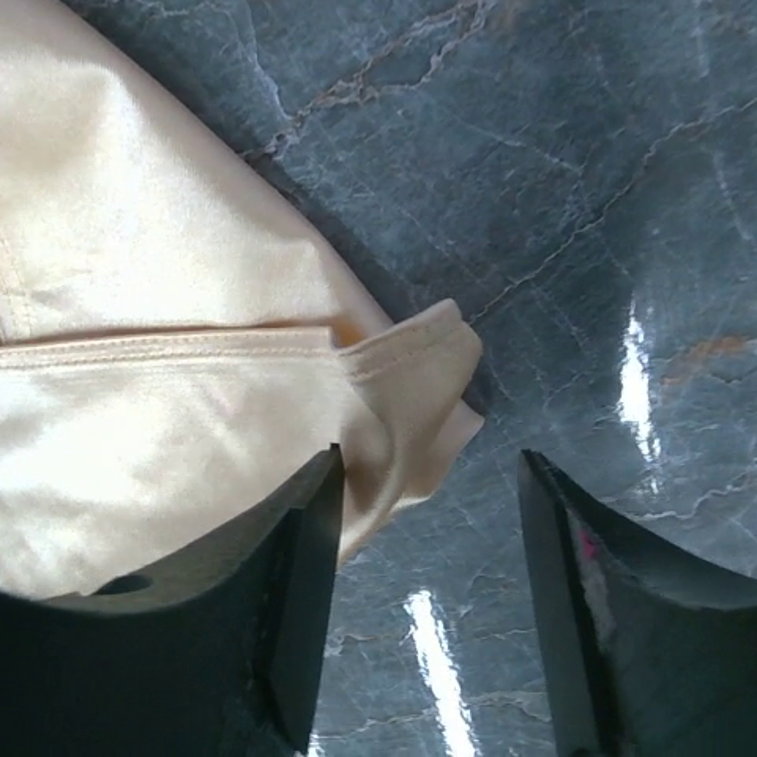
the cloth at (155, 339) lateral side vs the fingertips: left
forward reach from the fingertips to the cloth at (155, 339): 41 millimeters
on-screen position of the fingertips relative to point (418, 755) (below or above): above
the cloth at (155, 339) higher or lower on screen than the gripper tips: higher
